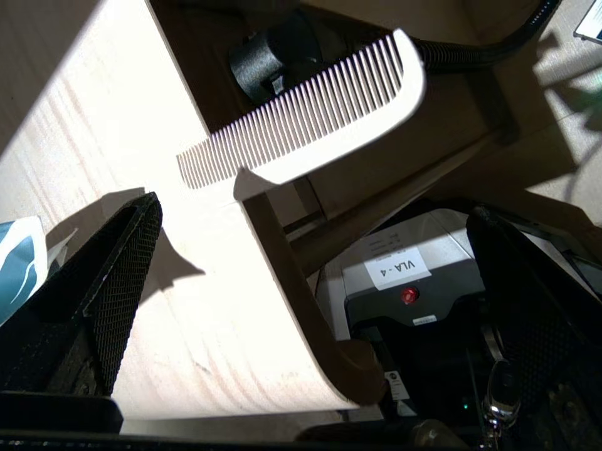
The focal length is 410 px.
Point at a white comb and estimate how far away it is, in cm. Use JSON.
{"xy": [328, 116], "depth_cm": 12.7}
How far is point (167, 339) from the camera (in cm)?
21.1
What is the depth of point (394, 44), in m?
0.11
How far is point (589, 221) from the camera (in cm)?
73.7
